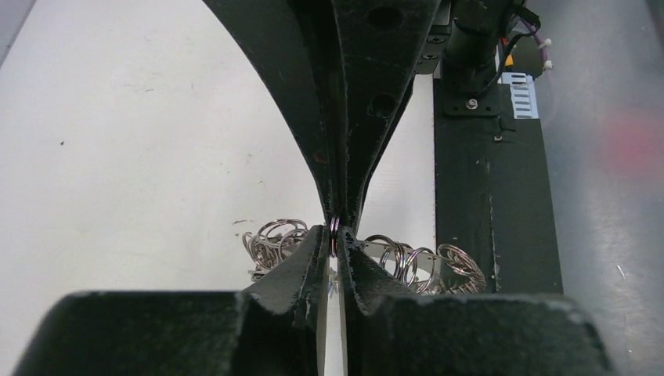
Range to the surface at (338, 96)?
~10.8 centimeters
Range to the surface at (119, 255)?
~41.3 centimeters
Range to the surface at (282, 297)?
~7.3 centimeters
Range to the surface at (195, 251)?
~40.6 centimeters
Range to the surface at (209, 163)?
~44.5 centimeters
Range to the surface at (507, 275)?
~35.9 centimeters
